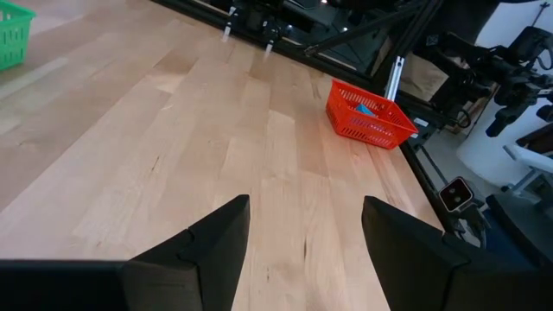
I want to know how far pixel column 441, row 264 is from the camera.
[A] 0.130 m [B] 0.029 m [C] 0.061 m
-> [C] 0.061 m
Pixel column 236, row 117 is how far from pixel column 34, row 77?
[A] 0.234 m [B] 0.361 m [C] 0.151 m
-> [A] 0.234 m
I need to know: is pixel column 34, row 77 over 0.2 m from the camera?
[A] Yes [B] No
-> [A] Yes
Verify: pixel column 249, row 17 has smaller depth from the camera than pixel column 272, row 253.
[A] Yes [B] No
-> [B] No
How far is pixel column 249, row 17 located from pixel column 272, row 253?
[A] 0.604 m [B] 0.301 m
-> [A] 0.604 m
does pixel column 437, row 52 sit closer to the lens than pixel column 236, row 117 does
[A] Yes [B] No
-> [B] No
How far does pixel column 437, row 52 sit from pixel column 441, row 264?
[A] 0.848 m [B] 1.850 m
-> [A] 0.848 m
